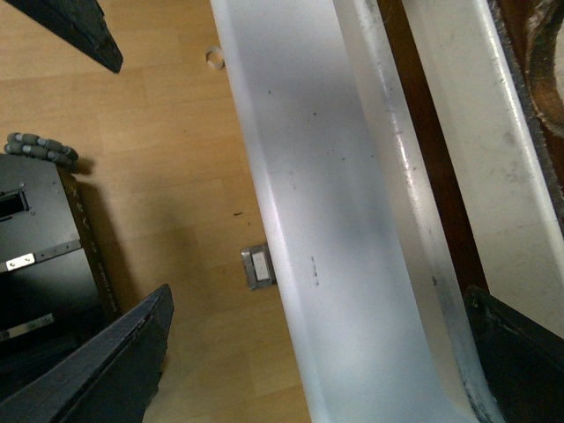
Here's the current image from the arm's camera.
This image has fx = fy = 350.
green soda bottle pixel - No green soda bottle in view
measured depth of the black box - 73.9cm
